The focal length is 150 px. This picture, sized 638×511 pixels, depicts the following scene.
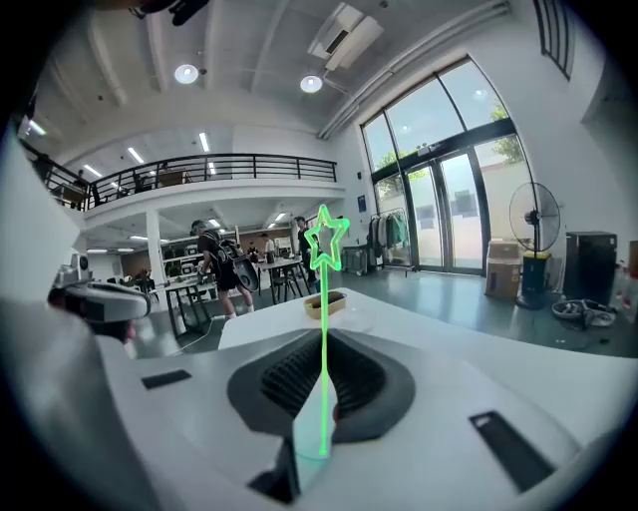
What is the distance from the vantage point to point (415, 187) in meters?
3.15

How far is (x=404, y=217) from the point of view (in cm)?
337.1

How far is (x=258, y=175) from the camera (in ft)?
12.51

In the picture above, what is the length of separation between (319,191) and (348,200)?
3.409 ft

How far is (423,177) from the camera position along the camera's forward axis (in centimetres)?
291.3

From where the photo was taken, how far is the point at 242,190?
339.1 cm

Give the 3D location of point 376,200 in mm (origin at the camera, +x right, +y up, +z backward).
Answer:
(1557, 1607, -4201)

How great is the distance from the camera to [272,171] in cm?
399.9

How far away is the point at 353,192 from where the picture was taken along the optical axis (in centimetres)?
458.4

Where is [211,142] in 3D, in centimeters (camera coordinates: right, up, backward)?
(-441.5, 441.6, -429.8)

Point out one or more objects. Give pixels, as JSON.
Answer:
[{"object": "star stick", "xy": [326, 300]}]

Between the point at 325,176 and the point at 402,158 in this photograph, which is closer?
the point at 402,158

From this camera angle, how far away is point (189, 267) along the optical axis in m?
3.08

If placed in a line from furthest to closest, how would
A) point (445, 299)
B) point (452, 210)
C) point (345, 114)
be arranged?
1. point (345, 114)
2. point (452, 210)
3. point (445, 299)

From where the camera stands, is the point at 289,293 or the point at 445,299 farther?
the point at 289,293

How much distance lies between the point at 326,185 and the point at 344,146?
1634 millimetres

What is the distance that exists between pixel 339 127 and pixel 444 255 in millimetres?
5061

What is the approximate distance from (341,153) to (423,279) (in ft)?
15.56
